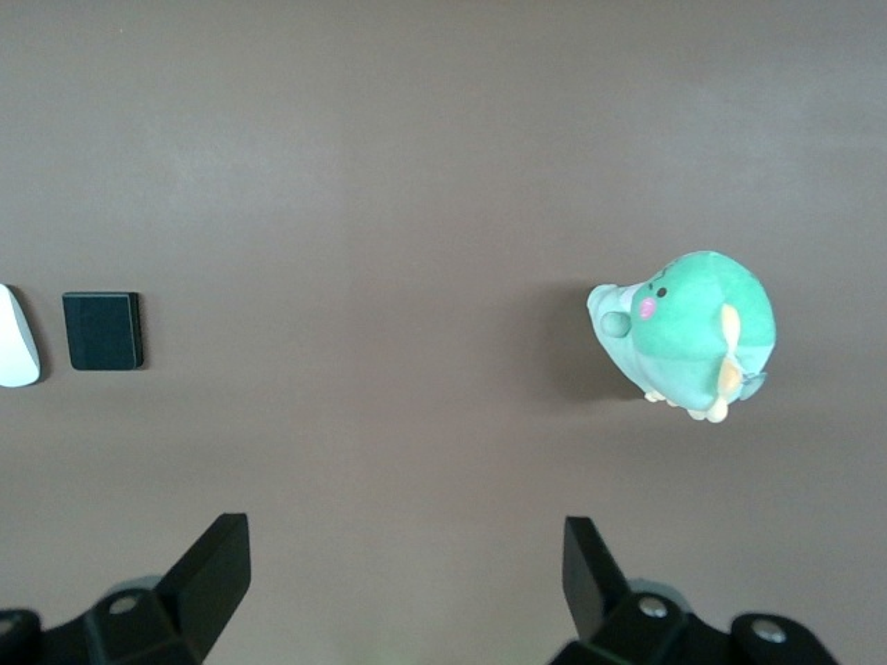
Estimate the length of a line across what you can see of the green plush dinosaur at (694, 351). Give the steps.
Physical size ≈ 12.6 cm
Edges: (664, 267), (720, 421)
Size in the image = √((720 − 664)² + (421 − 267)²) = 164 px
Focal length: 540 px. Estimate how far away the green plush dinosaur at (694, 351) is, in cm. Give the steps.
Depth = focal length × physical size / size in the image = 540 × 12.6 / 164 = 41.5 cm
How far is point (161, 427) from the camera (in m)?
0.60
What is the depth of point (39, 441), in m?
0.61
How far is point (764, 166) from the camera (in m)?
0.54
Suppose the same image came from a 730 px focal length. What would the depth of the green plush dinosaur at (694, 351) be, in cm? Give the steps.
Depth = focal length × physical size / size in the image = 730 × 12.6 / 164 = 56.1 cm
